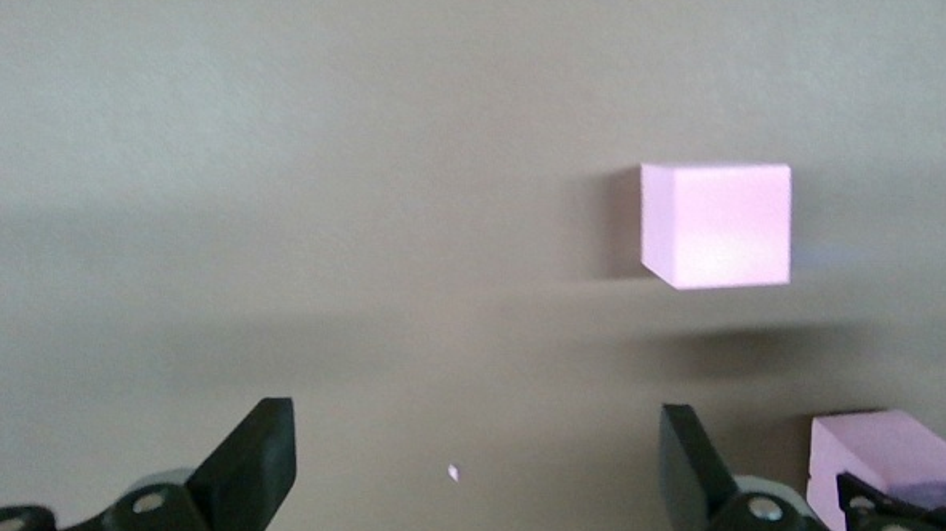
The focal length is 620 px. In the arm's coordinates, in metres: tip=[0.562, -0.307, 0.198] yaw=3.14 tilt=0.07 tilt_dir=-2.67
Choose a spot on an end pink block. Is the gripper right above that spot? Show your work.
End pink block: pixel (884, 448)
Where the gripper would land: (479, 289)
Error right in the picture ~ 0.214 m
Error up in the picture ~ -0.085 m
Picture right, in the arm's axes = (cos(yaw), sin(yaw)) = (cos(3.14), sin(3.14)) = (-1.000, 0.002)
Picture up, in the arm's axes = (-sin(yaw), cos(yaw)) = (-0.002, -1.000)
Move = error right * picture right + error up * picture up = 0.214 * (-1.000, 0.002) + (-0.085) * (-0.002, -1.000) = (-0.214, 0.085) m
New position = tip + move = (0.562, -0.307) + (-0.214, 0.085) = (0.348, -0.222) m
Length of the move = sqrt((-0.214)**2 + 0.085**2) = 0.230 m
Lined up (within 0.02 m)? 0.230 >= 0.02, so no
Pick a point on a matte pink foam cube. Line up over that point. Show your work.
Matte pink foam cube: pixel (716, 221)
Where the gripper would land: (479, 289)
Error right in the picture ~ 0.120 m
Error up in the picture ~ 0.040 m
Picture right, in the arm's axes = (cos(yaw), sin(yaw)) = (cos(3.14), sin(3.14)) = (-1.000, 0.002)
Picture up, in the arm's axes = (-sin(yaw), cos(yaw)) = (-0.002, -1.000)
Move = error right * picture right + error up * picture up = 0.120 * (-1.000, 0.002) + 0.040 * (-0.002, -1.000) = (-0.120, -0.040) m
New position = tip + move = (0.562, -0.307) + (-0.120, -0.040) = (0.442, -0.347) m
Length of the move = sqrt((-0.120)**2 + (-0.040)**2) = 0.126 m
Lined up already (within 0.02 m)? 0.126 >= 0.02, so no
